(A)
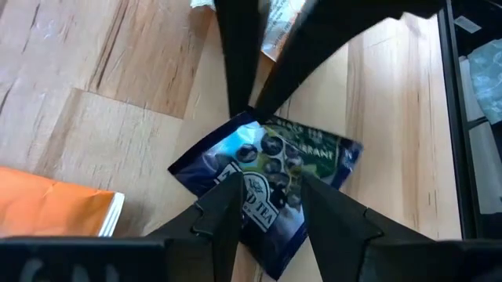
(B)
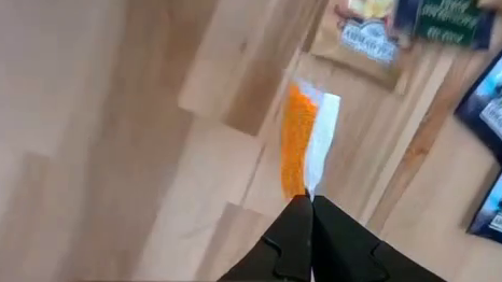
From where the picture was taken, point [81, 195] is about 185 mm away.
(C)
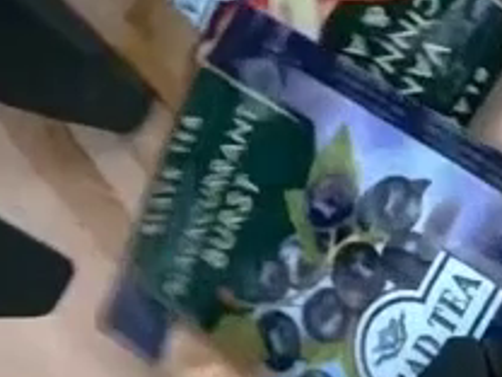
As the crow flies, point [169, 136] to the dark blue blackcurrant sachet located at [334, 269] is 45 mm.
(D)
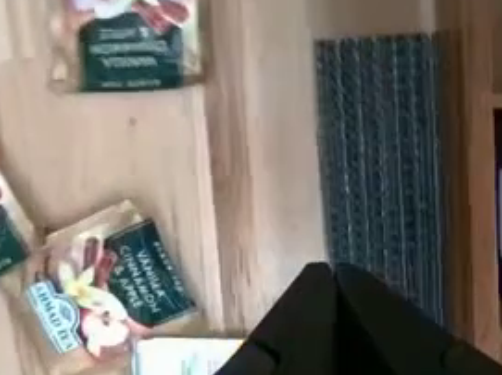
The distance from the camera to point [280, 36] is 235 mm.
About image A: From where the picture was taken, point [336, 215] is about 73 mm away.
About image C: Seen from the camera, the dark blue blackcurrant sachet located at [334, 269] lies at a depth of 126 mm.
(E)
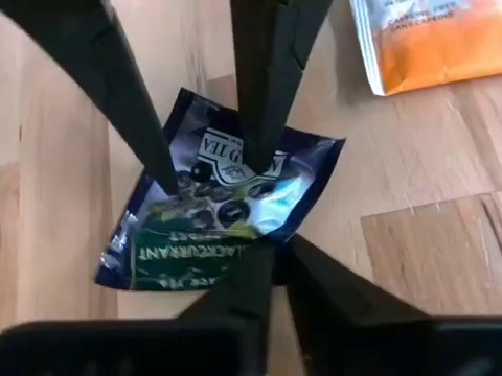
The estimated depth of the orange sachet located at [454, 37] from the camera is 91 mm.
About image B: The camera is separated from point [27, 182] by 180 mm.
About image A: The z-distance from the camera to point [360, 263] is 61 mm.
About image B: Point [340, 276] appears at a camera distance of 68 mm.
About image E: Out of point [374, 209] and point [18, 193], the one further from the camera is point [18, 193].
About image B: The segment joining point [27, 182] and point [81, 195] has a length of 25 mm.
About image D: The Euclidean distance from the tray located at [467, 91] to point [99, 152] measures 148 mm.
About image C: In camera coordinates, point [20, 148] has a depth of 196 mm.
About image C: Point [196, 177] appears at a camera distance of 148 mm.
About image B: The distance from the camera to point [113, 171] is 184 mm.
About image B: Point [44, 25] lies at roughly 164 mm from the camera.
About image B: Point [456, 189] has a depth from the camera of 214 mm.
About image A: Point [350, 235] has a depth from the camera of 65 mm.
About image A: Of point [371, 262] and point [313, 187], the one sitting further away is point [313, 187].
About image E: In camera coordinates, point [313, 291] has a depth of 77 mm.
